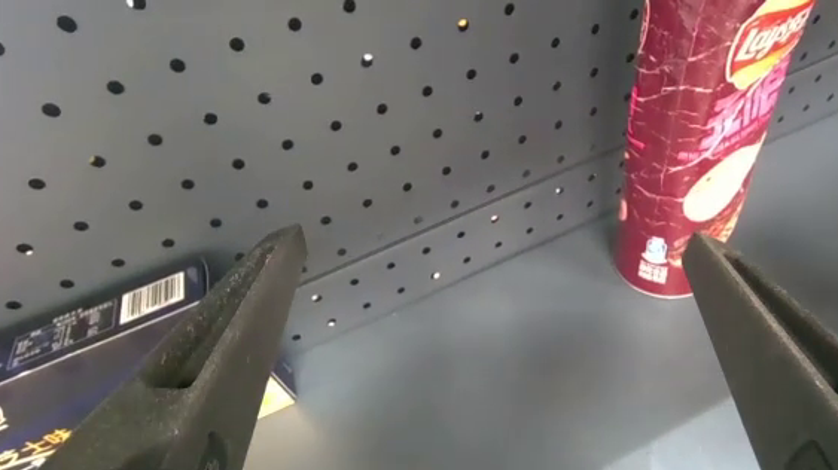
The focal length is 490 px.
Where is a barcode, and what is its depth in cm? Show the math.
Location: (146, 299)
Opposite edges: (121, 310), (184, 284)
Apparent size = sqrt((184 - 121)^2 + (310 - 284)^2) = 68 px
Physical size: about 3.1 cm
Distance = focal length * physical size / apparent size = 490 * 3.1 / 68 = 22.3 cm
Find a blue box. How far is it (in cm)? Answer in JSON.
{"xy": [57, 363], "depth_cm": 21.6}
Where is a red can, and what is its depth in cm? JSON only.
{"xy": [718, 43], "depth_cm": 19.1}
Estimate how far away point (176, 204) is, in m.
0.231
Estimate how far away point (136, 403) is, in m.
0.073
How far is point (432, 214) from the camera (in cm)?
30.0
